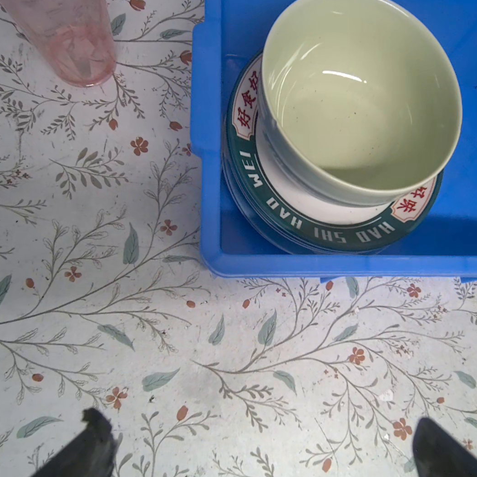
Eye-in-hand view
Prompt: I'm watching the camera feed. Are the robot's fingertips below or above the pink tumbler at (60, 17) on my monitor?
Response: Below

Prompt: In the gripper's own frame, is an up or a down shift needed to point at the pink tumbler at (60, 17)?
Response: Up

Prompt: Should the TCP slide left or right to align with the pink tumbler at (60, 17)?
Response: Left

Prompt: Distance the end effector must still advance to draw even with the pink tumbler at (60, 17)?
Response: Approx. 21.2 centimetres

